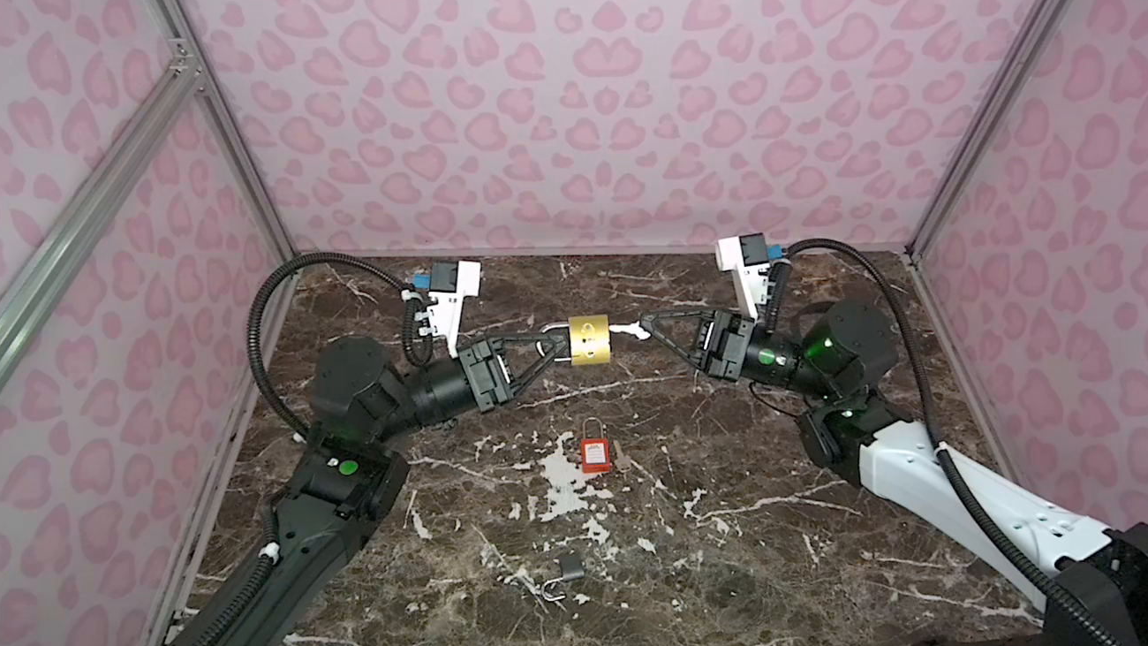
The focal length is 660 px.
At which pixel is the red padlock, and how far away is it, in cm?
(598, 454), 94.9 cm
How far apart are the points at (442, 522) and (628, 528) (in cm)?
25.3
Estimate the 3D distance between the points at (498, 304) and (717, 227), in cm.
43.3
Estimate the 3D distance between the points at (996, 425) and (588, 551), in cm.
68.5
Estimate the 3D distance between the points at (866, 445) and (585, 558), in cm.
42.9
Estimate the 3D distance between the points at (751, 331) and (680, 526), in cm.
39.5
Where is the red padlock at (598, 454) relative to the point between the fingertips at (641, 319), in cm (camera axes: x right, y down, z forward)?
-3.3, 19.9, 27.2
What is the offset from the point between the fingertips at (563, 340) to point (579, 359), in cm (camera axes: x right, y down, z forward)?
1.5, 1.8, -0.2
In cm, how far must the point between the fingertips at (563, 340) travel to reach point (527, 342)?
3.8
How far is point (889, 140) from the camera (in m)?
1.093
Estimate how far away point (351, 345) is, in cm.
54.0
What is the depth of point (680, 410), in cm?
101.5
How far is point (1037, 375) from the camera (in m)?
0.978
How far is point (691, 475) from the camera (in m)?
0.948
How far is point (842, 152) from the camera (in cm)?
110.8
